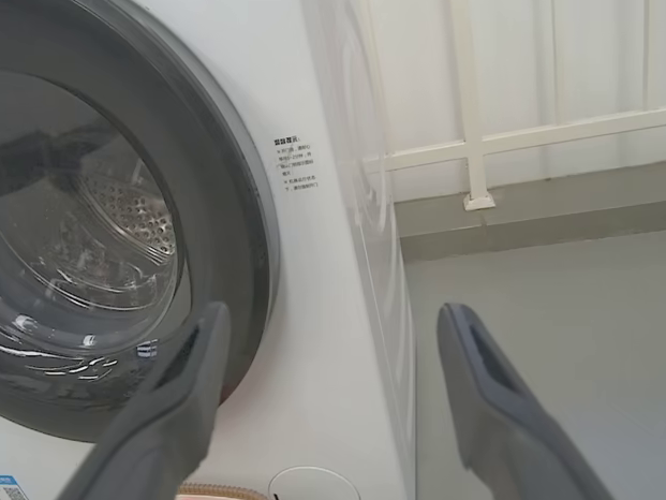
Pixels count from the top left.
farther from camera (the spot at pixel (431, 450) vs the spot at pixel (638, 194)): the spot at pixel (638, 194)
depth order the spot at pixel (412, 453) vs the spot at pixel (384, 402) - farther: the spot at pixel (412, 453)
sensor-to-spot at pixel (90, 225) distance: 50 cm
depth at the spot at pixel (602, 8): 103 cm
